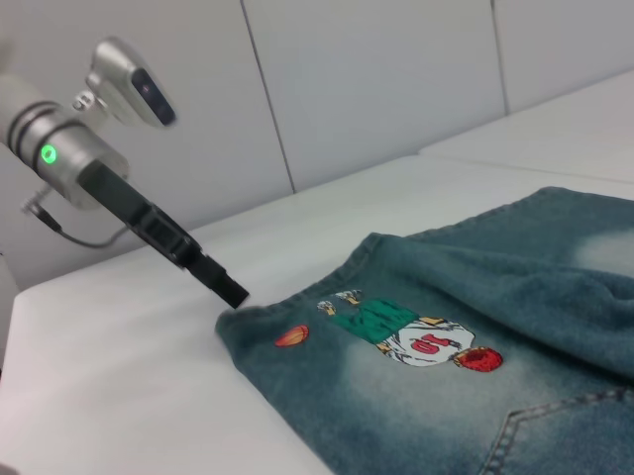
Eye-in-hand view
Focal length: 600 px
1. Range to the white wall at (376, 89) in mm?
The scene depth at the white wall at (376, 89) is 911 millimeters.
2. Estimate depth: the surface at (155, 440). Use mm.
The range from the camera to the surface at (155, 440) is 383 millimeters.
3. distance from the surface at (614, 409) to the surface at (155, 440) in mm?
As the crow flies, the surface at (614, 409) to the surface at (155, 440) is 267 millimeters.
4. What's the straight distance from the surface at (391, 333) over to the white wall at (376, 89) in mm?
The surface at (391, 333) and the white wall at (376, 89) are 573 millimeters apart.
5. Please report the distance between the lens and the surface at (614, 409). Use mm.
The distance from the camera to the surface at (614, 409) comes out to 294 millimeters.
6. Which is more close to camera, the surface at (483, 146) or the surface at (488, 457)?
Comparing the surface at (483, 146) with the surface at (488, 457), the nearer to the camera is the surface at (488, 457).
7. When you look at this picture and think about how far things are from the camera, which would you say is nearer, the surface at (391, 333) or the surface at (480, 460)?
Looking at the surface at (391, 333) and the surface at (480, 460), the camera sits closer to the surface at (480, 460).
